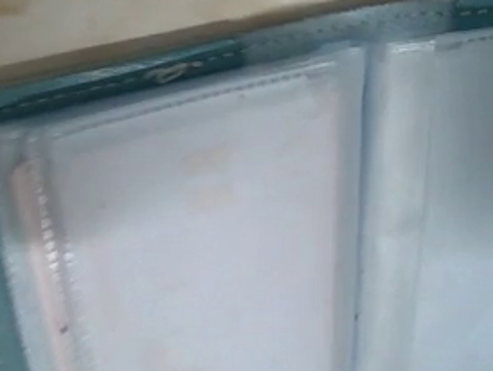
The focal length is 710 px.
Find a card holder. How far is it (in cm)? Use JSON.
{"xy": [179, 224], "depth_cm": 12.6}
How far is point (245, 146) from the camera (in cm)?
12.4
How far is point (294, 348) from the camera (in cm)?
15.0
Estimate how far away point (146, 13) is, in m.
0.12
